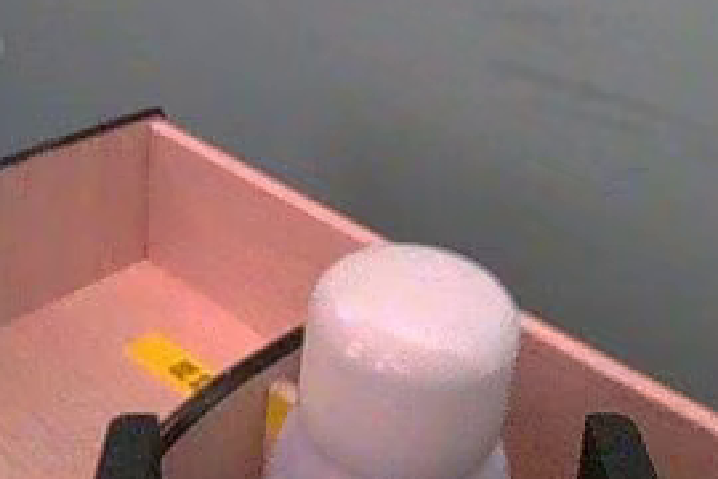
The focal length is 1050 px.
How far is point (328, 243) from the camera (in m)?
0.300
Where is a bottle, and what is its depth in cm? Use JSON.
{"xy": [386, 475], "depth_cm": 16.8}
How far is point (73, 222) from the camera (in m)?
0.334
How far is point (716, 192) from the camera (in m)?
0.315
